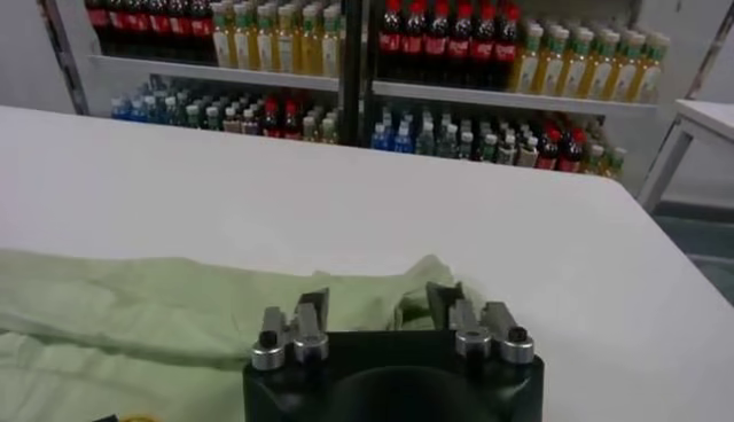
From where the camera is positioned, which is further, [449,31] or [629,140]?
[629,140]

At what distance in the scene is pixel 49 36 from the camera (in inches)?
47.22

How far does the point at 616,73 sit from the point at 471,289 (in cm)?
112.6

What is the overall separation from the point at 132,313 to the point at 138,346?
0.036 metres

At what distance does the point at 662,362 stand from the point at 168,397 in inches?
14.44

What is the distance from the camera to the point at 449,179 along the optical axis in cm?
53.1

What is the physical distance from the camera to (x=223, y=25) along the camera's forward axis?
121.7 cm

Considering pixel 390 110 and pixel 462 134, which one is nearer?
pixel 462 134

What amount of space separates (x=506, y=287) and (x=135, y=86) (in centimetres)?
180.3

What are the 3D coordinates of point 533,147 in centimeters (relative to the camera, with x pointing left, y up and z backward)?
(-54.0, 22.6, -125.9)

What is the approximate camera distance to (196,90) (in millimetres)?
1504

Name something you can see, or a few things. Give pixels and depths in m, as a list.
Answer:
- green shirt (149, 310): 0.306 m

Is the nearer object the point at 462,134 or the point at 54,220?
the point at 54,220

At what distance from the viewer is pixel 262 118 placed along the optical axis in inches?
53.99

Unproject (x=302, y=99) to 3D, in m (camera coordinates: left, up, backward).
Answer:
(0.260, 0.437, -1.426)

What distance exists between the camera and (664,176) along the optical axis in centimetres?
106.9

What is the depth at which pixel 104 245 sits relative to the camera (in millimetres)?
370

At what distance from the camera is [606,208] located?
0.492 m
